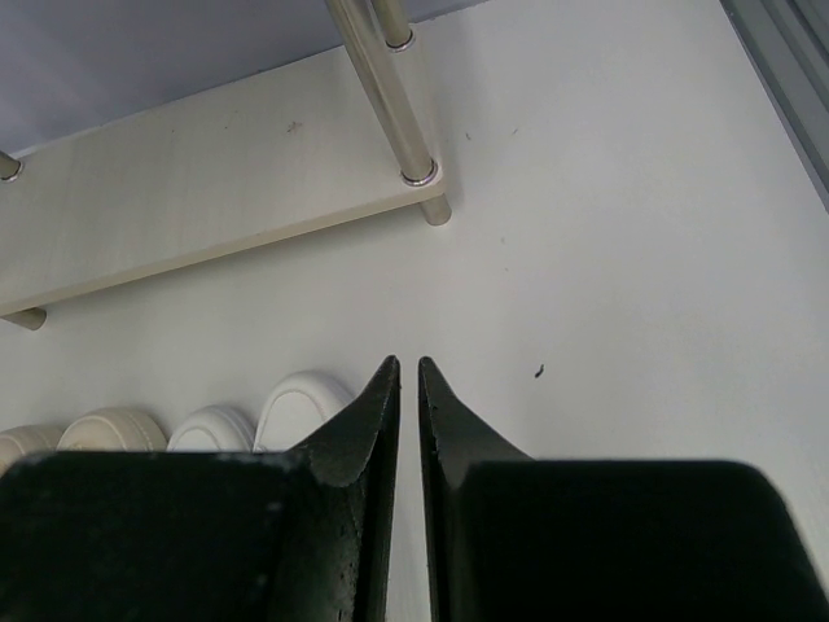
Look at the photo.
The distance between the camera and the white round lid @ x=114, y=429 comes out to 0.41 meters.
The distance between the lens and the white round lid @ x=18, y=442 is 0.43 meters.
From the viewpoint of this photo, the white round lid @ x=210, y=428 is 0.39 meters away.
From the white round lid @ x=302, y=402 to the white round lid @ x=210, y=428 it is 0.08 meters.
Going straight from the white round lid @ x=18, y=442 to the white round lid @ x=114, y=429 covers 0.10 meters.
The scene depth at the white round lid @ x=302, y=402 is 0.38 meters.
